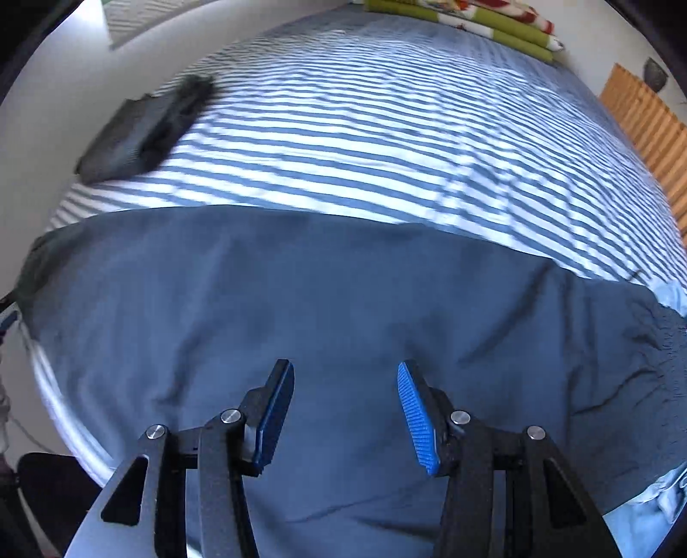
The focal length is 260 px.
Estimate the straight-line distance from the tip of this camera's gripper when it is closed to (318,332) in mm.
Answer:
54

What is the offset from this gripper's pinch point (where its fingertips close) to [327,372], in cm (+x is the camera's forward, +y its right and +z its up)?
(3.9, -1.3, -1.1)

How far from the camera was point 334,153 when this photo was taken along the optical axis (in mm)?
239

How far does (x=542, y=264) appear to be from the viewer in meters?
0.175

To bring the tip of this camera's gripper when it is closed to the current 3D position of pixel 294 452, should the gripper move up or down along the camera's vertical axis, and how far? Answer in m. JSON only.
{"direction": "down", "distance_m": 0.063}

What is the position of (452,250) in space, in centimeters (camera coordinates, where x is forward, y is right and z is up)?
(18.1, 7.8, 3.6)

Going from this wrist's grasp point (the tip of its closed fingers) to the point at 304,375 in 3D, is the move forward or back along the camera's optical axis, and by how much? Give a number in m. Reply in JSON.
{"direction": "forward", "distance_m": 0.039}

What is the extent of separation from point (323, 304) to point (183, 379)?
121 mm

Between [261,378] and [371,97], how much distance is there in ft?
1.162

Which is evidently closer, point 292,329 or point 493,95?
point 292,329

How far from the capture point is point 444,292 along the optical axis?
0.589 ft

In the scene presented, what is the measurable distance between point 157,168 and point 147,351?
0.246 metres

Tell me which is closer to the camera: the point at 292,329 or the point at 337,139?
the point at 292,329

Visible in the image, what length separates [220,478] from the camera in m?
0.049

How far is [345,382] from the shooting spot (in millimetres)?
166

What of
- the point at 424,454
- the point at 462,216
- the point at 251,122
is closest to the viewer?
the point at 424,454

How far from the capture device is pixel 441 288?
180 mm

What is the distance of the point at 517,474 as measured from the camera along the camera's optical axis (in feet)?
0.177

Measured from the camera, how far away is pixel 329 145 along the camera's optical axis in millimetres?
243

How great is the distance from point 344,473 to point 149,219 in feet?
0.980

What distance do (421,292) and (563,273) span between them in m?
0.142

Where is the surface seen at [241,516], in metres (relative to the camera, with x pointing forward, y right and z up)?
(0.040, -0.023, -0.047)

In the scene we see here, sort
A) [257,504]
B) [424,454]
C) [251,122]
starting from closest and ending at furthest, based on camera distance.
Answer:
[424,454] → [257,504] → [251,122]

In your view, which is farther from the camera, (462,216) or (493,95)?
(493,95)

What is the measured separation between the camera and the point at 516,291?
0.568ft

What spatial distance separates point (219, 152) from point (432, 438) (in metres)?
0.331

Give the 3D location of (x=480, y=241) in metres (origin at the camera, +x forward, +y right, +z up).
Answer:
(0.180, 0.102, 0.044)
